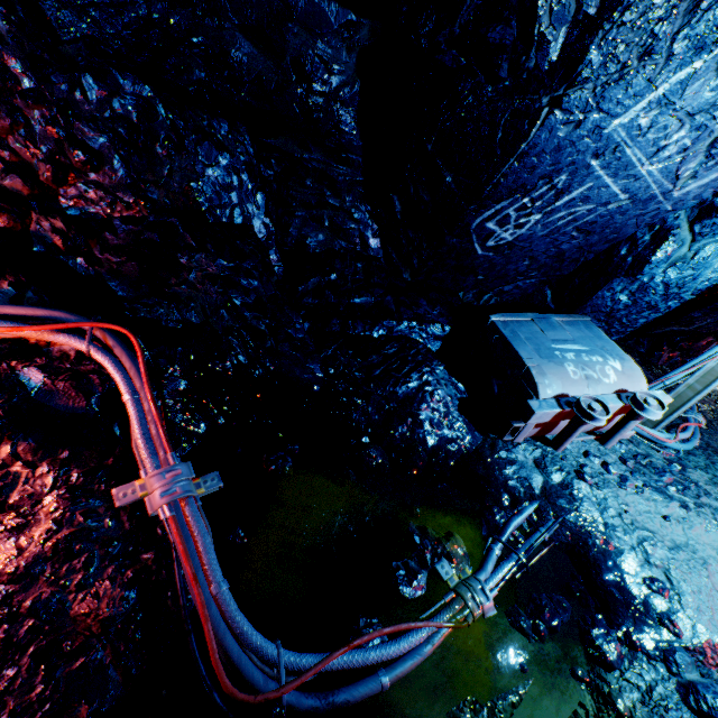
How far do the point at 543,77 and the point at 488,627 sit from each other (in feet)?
11.0

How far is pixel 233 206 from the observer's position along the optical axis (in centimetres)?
318

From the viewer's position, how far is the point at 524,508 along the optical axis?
285cm

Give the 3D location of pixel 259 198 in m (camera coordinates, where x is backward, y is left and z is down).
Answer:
(-3.24, 0.90, -1.45)

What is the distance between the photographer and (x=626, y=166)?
2.75m

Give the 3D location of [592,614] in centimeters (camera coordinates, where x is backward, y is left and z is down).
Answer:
(-237, -154, 168)

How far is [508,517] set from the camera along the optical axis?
9.22 ft

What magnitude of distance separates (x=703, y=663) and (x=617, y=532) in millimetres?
808

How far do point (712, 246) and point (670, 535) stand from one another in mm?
2594

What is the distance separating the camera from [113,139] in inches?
103

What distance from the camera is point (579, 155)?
2629 mm

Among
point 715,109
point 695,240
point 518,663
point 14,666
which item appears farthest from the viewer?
point 695,240

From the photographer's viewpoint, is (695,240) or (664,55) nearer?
(664,55)

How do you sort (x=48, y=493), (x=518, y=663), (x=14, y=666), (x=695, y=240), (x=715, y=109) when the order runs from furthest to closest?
(x=695, y=240)
(x=715, y=109)
(x=518, y=663)
(x=48, y=493)
(x=14, y=666)

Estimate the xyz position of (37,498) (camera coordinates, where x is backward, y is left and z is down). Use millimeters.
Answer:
(-1814, 1625, 706)

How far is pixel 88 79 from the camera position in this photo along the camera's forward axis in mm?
2463

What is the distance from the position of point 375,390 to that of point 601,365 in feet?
7.45

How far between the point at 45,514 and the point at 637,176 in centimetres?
451

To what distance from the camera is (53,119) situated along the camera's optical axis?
248cm

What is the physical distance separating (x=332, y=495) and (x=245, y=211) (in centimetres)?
254

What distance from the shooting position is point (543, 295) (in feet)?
14.8

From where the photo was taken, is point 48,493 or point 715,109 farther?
point 715,109

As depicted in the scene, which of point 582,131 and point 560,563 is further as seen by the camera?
point 560,563
